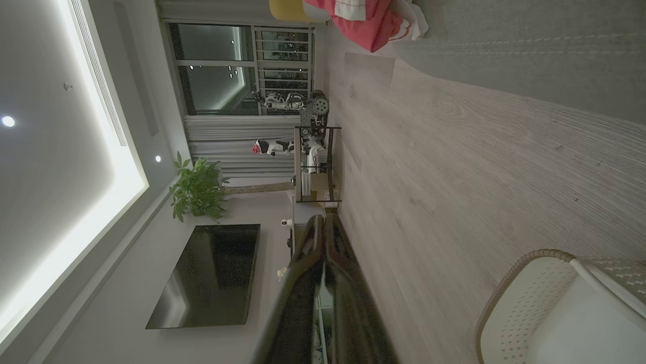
Which sits in front relative to the camera, pixel 100,77 or pixel 387,252?
A. pixel 387,252 B. pixel 100,77
=> A
Which sits in front relative to the camera, pixel 259,209 or pixel 263,238?
A. pixel 259,209 B. pixel 263,238
=> B
Give the depth of pixel 283,99 relative to the camera.
A. 5.99m B. 3.45m
=> B
Give me the range from the camera to pixel 116,151.
A. 1.00m B. 2.99m C. 1.44m D. 2.08m
=> B
If I'm looking through this camera, how far away is pixel 133,203?
A. 3.09m B. 6.15m
=> A
Between pixel 259,209 and pixel 263,238, what's the distance?
A. 0.29m B. 0.58m
=> B
